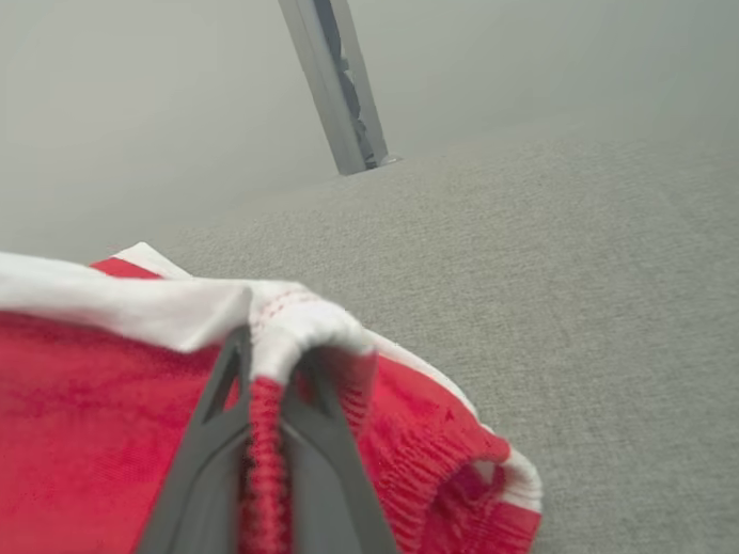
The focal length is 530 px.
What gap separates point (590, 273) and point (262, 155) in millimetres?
521

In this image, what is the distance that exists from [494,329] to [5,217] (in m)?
0.777

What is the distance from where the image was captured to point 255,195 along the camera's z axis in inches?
27.76

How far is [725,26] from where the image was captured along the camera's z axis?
62.0 cm

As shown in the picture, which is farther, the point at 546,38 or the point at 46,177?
the point at 46,177

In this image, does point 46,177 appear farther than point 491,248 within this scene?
Yes

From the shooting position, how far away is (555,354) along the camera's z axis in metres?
0.203

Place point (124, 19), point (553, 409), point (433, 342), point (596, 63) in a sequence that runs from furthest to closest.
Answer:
point (596, 63) > point (124, 19) > point (433, 342) > point (553, 409)

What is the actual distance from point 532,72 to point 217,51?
360mm

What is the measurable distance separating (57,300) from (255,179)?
1.958 ft

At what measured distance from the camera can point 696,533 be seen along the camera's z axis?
0.483 ft

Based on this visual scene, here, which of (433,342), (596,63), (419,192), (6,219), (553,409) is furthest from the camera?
(6,219)

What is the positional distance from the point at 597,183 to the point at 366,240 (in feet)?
0.383

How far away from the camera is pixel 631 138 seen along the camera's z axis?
1.056 feet

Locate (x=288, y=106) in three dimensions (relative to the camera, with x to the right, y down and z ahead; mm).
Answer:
(-99, -211, 645)

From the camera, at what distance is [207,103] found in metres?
0.637

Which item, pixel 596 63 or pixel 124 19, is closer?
pixel 124 19

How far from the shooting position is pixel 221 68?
61.6 centimetres

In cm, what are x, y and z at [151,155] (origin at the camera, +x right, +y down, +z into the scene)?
(-29.0, -16.5, 66.8)

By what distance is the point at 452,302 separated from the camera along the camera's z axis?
0.239 meters

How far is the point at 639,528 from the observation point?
150mm

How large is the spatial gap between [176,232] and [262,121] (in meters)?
0.308

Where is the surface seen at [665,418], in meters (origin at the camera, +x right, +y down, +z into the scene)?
(0.087, 0.043, 0.175)
